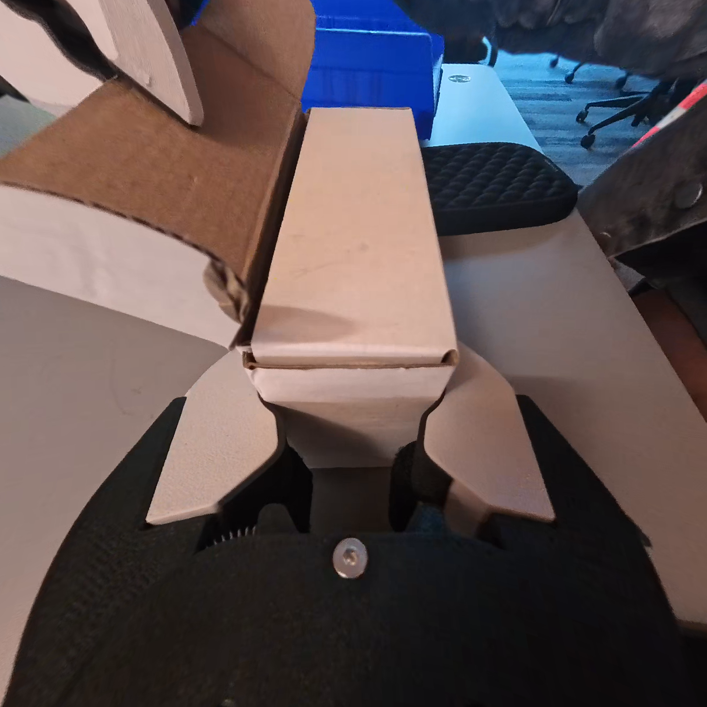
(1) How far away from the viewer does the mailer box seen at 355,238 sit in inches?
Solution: Approx. 3.7in.
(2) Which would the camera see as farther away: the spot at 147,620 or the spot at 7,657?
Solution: The spot at 7,657.
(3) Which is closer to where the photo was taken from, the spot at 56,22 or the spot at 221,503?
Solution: The spot at 221,503.
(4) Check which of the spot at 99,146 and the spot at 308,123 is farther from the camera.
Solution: The spot at 308,123.
